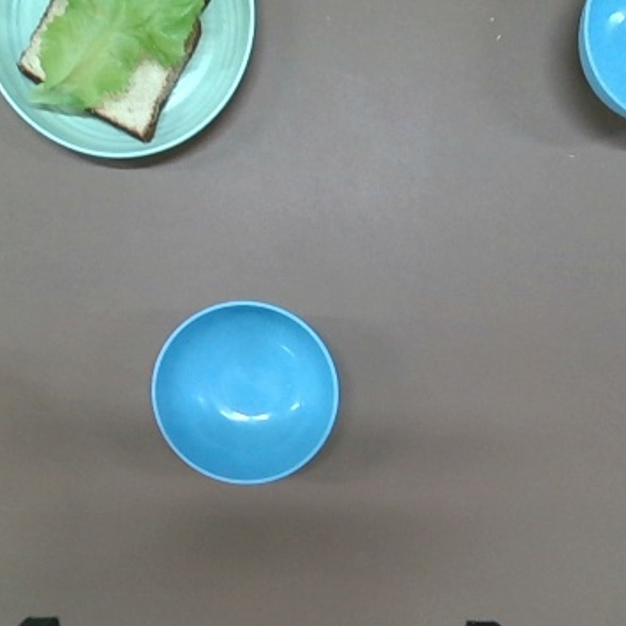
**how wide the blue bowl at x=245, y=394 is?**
~0.138 m

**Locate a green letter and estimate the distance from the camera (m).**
not in the image

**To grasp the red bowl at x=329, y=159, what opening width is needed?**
not in frame

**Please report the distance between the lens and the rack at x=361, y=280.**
not visible

